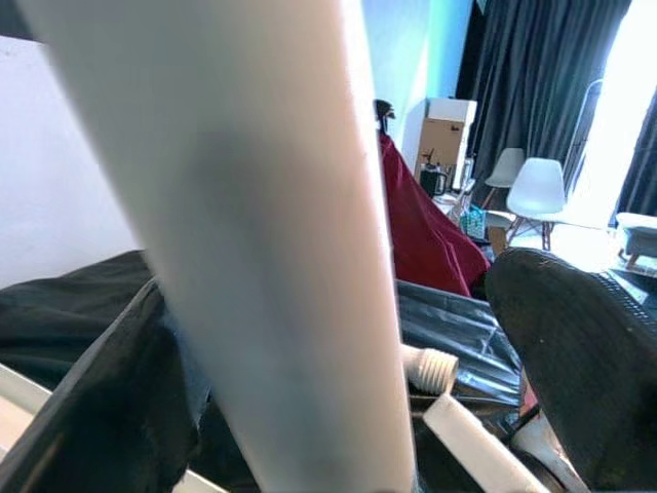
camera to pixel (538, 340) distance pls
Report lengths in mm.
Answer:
around 80 millimeters
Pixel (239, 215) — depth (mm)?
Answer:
around 57 millimeters
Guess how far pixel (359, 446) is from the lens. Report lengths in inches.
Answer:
around 2.8 inches
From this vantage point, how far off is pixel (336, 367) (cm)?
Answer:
around 6.4 centimeters
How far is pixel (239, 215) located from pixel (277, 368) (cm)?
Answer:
around 2.5 centimeters
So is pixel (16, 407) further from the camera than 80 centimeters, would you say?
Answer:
no
